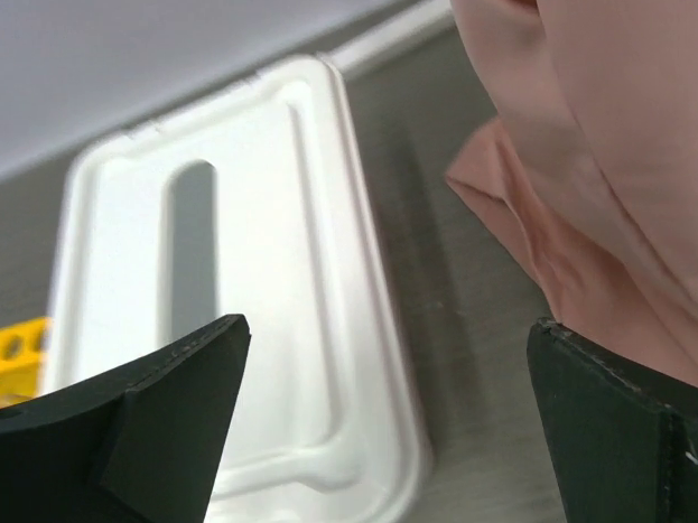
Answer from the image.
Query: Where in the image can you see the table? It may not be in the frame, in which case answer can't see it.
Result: x=462, y=319
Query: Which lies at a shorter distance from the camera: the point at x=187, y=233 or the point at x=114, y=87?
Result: The point at x=187, y=233.
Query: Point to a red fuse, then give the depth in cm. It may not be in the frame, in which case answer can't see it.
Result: can't see it
